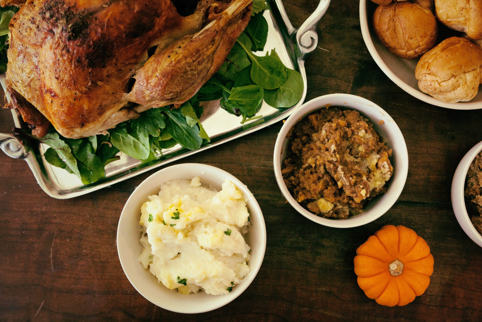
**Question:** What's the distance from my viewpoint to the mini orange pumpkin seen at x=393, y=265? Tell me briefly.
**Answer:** 39.2 centimeters from the camera.

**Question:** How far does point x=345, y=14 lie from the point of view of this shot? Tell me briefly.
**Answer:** It's roughly 41.8 centimeters from the lens.

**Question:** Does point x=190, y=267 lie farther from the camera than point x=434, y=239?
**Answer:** No.

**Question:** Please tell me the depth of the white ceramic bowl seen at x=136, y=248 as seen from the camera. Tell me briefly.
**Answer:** Approximately 37.0 centimeters.

